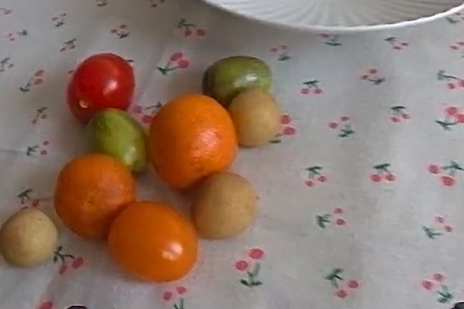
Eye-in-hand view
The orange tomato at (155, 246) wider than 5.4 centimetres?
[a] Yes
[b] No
[b]
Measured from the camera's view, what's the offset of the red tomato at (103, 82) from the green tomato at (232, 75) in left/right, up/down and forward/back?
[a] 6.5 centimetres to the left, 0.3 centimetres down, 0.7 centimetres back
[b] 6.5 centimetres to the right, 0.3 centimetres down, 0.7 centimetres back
[a]
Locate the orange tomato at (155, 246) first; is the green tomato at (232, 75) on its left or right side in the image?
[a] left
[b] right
[b]
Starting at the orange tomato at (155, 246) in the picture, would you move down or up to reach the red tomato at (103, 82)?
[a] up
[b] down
[a]
